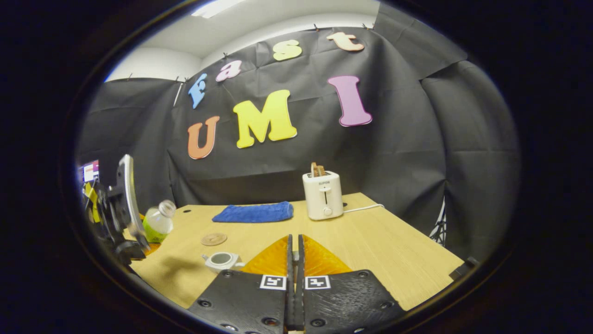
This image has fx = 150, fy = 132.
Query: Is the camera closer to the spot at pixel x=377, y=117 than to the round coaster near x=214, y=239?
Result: nope
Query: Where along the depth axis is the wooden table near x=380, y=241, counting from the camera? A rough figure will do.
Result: 275 mm
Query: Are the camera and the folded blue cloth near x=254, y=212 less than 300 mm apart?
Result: nope
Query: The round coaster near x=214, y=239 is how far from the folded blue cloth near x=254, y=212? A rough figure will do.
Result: 240 mm
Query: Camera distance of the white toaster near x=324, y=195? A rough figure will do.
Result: 468 mm
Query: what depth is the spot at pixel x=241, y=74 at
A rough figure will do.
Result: 790 mm
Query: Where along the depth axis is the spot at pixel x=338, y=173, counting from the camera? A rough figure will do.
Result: 699 mm
